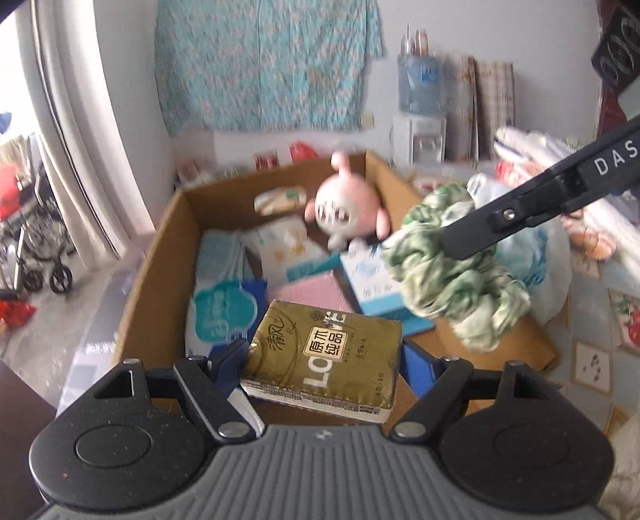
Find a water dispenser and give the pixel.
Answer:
(420, 108)

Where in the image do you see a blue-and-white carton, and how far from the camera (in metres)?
(376, 288), 0.322 metres

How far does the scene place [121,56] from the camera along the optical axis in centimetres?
90.9

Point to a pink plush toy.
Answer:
(346, 208)

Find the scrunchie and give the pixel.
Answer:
[452,276]

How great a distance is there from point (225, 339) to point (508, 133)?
80.2 cm

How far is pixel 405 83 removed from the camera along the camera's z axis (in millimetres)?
1394

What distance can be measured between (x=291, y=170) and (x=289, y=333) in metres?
0.326

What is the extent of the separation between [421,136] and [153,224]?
5.062 feet

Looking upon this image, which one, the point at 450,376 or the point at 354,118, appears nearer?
the point at 450,376

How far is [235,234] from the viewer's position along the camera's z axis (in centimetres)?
42.6

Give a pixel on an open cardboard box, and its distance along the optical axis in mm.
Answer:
(160,240), 282 mm

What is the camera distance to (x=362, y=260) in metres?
0.361

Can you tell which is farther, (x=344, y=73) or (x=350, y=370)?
(x=344, y=73)

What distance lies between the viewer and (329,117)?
1.615 meters

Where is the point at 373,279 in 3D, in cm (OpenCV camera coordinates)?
(5.6, 0.7, 33.3)

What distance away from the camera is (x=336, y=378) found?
0.118 metres

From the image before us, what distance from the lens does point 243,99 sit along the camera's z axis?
58.43 inches

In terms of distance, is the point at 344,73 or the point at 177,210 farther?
the point at 344,73

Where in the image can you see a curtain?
[80,140]

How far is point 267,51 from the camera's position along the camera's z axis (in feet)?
4.351

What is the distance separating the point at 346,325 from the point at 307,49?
1769 mm

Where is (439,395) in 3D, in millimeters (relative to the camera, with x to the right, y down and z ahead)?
(33, 34, 75)
